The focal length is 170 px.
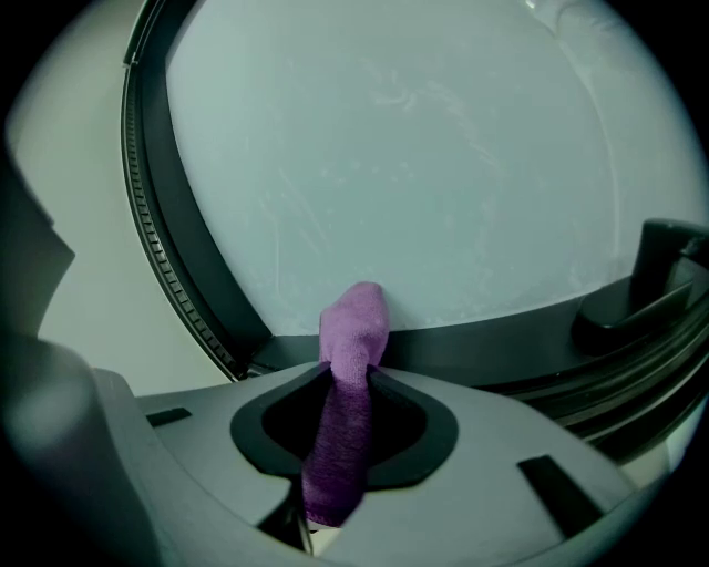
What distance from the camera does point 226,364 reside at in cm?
18.9

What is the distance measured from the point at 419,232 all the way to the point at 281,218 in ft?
0.36

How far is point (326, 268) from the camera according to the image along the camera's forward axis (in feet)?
0.45

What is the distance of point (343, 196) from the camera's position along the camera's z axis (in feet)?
0.34

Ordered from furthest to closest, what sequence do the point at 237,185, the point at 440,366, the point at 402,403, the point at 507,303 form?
1. the point at 237,185
2. the point at 440,366
3. the point at 507,303
4. the point at 402,403

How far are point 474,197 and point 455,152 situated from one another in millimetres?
26

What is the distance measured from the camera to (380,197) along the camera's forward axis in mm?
94

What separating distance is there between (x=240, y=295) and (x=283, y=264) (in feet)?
0.39

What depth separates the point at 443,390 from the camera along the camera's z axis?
0.06m

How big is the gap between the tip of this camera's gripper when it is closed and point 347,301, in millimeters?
43

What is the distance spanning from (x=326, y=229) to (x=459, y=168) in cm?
9.4

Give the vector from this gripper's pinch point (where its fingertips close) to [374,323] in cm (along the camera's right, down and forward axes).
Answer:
(2.1, -2.5, 0.6)

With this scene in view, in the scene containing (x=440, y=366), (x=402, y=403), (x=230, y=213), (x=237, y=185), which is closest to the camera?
(x=402, y=403)

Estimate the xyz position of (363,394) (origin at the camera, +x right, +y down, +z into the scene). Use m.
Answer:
(0.005, 0.066, 0.087)

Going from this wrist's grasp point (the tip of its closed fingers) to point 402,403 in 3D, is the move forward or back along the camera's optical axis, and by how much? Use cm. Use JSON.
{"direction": "back", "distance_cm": 4.3}

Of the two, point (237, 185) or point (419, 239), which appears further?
point (237, 185)

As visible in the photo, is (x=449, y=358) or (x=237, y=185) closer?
(x=449, y=358)

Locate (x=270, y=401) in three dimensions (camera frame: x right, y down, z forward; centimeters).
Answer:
(-3.4, 4.8, 5.5)

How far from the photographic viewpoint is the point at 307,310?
0.18 m

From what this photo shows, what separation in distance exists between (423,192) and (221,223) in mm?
228

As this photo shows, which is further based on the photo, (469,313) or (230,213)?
(230,213)

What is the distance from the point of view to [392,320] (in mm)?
136

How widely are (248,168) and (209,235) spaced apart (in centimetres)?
13.9

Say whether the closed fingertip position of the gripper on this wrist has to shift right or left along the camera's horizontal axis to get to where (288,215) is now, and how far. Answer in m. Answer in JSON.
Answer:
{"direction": "left", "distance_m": 0.048}

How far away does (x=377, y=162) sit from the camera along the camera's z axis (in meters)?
0.09

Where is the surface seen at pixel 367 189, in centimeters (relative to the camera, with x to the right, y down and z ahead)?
(0.7, -5.7, 9.5)

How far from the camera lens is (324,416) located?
8.4 centimetres
